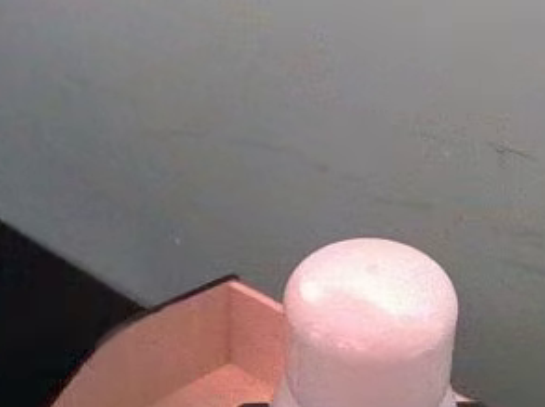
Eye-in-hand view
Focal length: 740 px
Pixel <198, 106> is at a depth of 21.2 in.
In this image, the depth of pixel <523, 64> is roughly 13.9 in.
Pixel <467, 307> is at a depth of 16.4 in.
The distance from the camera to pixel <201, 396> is 16.0 in.
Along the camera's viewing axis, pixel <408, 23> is 15.5 in out.
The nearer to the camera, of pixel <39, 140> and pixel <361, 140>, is pixel <361, 140>.
